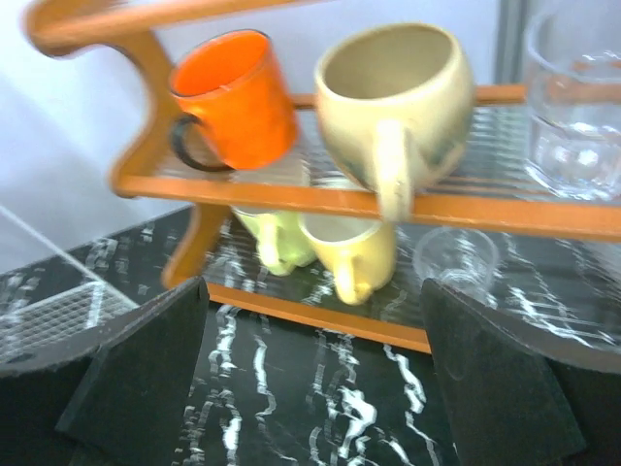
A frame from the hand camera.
Query: Ranking point (336, 206) and point (588, 105) by distance from the camera, which comes out farther? Reply in plain English.
Result: I think point (336, 206).
Query: Give the depth of point (247, 295) relative to the camera. Reply in plain English.
Result: Around 425 millimeters.
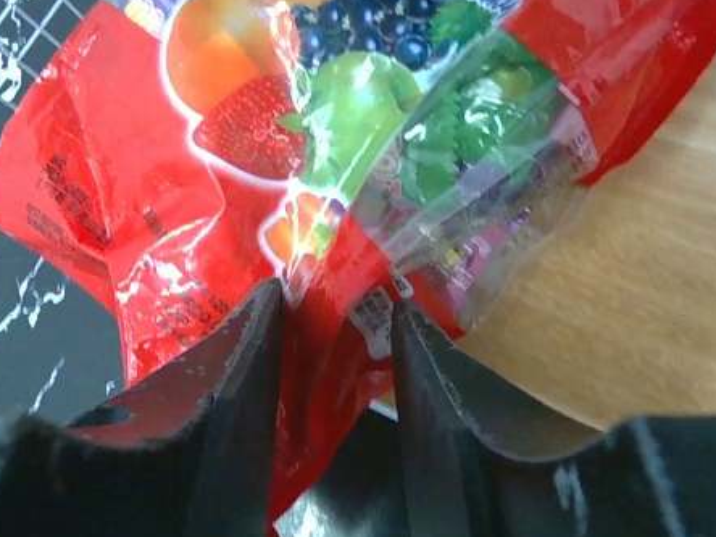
Query: Ranking point (491, 413) and point (300, 376) by distance from the camera, which comes out farther? Reply in plain English.
Result: I think point (300, 376).
Query: Give the depth of point (455, 65) relative to the camera. Reply in plain English.
Result: Around 134 millimeters.
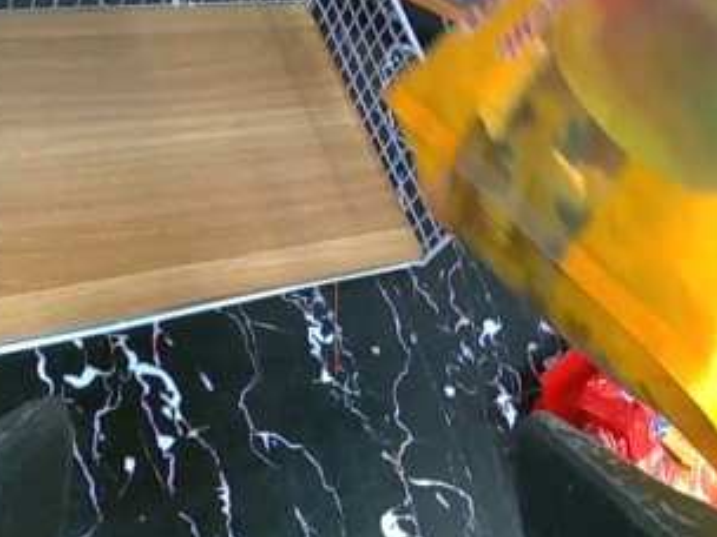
Query: Ranking point (550, 399) and point (503, 74) by distance from the camera, which comes out farther? Reply in plain English.
Result: I think point (550, 399).
Query: Give the depth of point (48, 526) relative to the camera. Reply in plain English.
Result: Around 131 millimeters.
